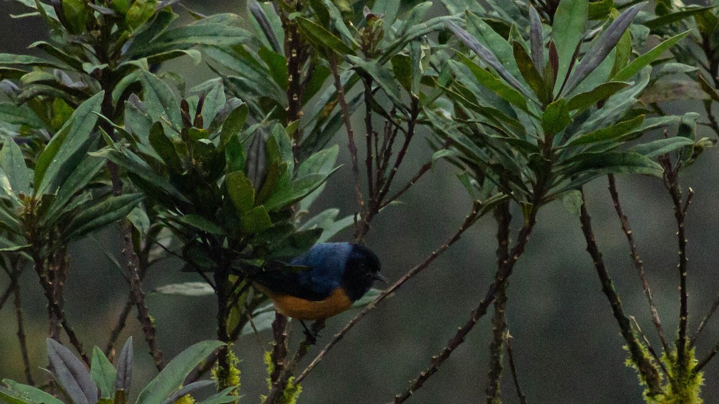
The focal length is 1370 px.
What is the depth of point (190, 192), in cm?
107.5
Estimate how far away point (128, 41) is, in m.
1.197
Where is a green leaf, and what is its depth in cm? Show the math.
Location: (67, 148)
Endpoints: (36, 195), (103, 92)
Span in the image = sqrt((103 - 36)^2 + (195 - 92)^2) = 123 px
Real span: about 9.9 cm
Depth = focal length * real span / span in the image = 1370 * 9.9 / 123 = 110.3 cm
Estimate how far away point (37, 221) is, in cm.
110.3
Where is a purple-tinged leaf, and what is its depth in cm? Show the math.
Location: (485, 56)
Endpoints: (446, 20), (529, 95)
Span in the image = sqrt((529 - 446)^2 + (95 - 20)^2) = 112 px
Real span: about 8.3 cm
Depth = focal length * real span / span in the image = 1370 * 8.3 / 112 = 101.5 cm
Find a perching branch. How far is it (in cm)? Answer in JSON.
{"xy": [433, 363], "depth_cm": 111.7}
